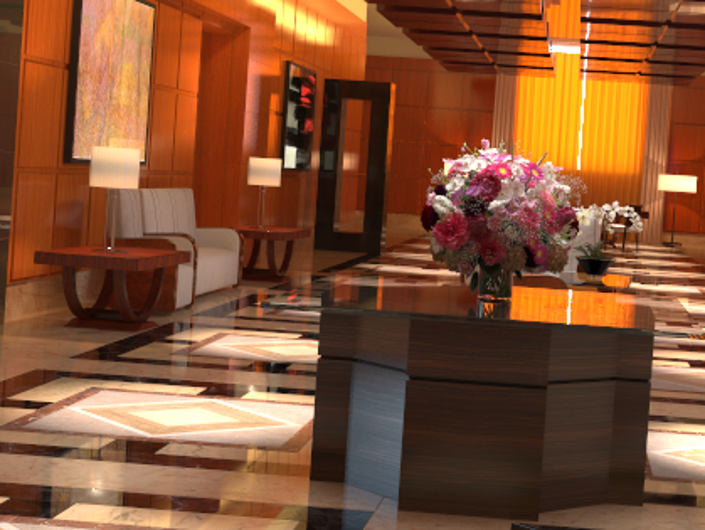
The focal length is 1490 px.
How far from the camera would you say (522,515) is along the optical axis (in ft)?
17.9

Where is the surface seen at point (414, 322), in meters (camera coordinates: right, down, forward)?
(0.23, 0.21, 5.49)

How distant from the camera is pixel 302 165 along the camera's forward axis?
21145 millimetres

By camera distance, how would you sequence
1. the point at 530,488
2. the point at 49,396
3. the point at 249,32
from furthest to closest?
1. the point at 249,32
2. the point at 49,396
3. the point at 530,488

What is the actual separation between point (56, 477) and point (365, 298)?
135cm

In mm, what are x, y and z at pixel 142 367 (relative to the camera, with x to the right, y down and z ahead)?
(-1213, 592, 8875)

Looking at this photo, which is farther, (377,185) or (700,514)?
(377,185)

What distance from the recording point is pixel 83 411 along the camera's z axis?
7.31m

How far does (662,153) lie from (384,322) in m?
27.4

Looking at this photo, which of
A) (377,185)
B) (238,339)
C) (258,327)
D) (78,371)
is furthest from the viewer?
(377,185)

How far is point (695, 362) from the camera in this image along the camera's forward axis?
10623 millimetres

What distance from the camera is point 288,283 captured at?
1552 cm

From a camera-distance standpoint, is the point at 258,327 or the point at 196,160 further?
the point at 196,160

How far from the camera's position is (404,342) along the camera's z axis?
567cm

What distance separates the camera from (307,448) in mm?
6656

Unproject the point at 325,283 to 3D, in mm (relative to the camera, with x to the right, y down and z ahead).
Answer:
(-111, 77, 6409)

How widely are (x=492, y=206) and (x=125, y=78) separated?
7.57 metres

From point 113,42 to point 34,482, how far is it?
23.8 ft

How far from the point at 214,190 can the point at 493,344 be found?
11.8 meters

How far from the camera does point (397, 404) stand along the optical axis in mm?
5703

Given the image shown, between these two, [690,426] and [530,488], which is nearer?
[530,488]

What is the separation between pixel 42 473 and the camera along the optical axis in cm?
589

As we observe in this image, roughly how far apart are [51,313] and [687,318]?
6.73 metres
